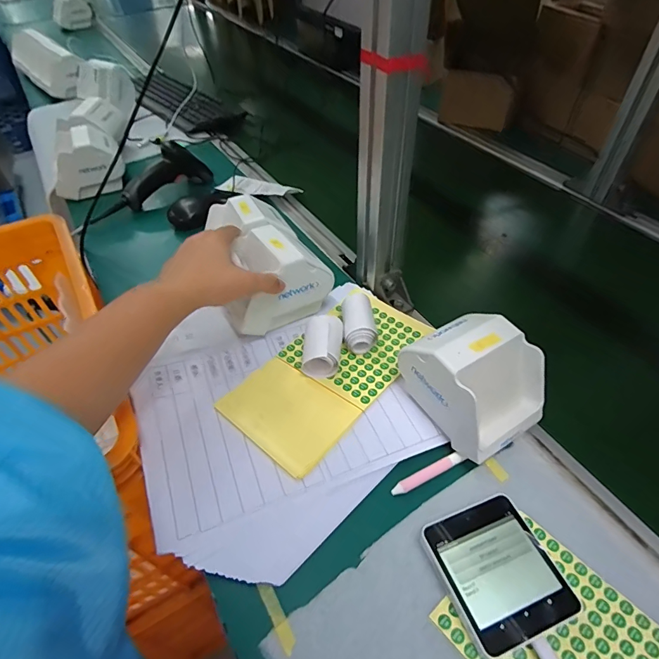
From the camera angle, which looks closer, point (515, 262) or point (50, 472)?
point (50, 472)

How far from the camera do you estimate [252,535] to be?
0.341m

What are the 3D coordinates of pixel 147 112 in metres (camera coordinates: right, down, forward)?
(-0.402, -0.474, 0.977)

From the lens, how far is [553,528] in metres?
0.339

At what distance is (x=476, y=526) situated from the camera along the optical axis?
327mm

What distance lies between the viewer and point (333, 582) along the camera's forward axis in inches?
12.48

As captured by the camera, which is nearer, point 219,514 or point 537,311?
point 219,514

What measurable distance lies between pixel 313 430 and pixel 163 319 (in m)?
0.171

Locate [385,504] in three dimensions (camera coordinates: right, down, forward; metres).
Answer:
(0.050, 0.156, 0.359)

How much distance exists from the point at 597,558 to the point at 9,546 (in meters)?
0.402

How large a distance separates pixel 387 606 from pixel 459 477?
0.128 metres

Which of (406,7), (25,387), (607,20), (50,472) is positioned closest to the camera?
(50,472)

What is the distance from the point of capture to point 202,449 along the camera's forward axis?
401mm

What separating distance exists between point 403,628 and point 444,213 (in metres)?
0.927

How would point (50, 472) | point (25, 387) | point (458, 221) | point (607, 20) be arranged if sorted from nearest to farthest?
point (50, 472), point (25, 387), point (607, 20), point (458, 221)

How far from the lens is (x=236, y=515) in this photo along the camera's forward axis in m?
0.352

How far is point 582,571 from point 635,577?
4.1cm

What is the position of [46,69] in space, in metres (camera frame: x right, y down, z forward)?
(-0.744, -0.677, 1.174)

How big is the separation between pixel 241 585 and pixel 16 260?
600 millimetres

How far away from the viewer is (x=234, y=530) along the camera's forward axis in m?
0.344

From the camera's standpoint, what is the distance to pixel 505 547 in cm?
31.5

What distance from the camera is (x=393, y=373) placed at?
448 mm

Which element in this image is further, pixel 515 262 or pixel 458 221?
pixel 458 221
